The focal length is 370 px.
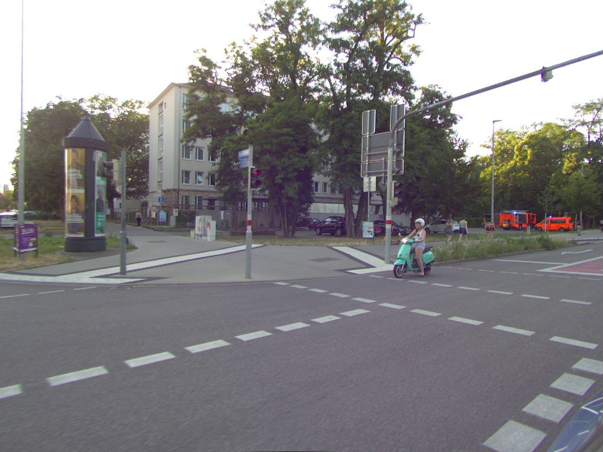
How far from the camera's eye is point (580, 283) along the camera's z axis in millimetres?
9226

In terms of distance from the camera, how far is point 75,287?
28.4 ft

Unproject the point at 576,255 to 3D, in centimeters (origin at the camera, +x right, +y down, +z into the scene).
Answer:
(1241, 127, 1719)

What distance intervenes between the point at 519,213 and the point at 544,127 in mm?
29665

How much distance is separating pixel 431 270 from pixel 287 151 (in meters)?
14.5

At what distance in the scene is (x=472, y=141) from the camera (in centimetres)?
2950

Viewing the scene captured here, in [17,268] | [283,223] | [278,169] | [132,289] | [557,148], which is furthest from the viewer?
[557,148]

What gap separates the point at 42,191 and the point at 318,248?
2793 centimetres

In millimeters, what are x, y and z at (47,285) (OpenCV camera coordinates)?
(-6112, 1371, 8871)

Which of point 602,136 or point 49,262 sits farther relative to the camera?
point 602,136

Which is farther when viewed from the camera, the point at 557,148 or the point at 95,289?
the point at 557,148

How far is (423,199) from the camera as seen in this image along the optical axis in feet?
108

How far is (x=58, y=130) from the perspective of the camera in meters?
28.8

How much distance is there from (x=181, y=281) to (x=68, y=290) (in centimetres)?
247

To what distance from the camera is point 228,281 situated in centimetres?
968

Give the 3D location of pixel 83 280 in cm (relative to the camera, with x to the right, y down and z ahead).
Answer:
(-567, 135, 960)

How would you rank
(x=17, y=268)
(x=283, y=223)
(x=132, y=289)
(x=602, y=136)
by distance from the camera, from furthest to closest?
1. (x=602, y=136)
2. (x=283, y=223)
3. (x=17, y=268)
4. (x=132, y=289)

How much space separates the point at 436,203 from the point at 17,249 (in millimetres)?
27184

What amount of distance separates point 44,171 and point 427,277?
29910 mm

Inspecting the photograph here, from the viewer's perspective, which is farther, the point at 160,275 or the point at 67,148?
the point at 67,148

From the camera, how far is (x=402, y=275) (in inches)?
425

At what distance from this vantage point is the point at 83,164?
47.8ft

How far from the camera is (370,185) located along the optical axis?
20875mm
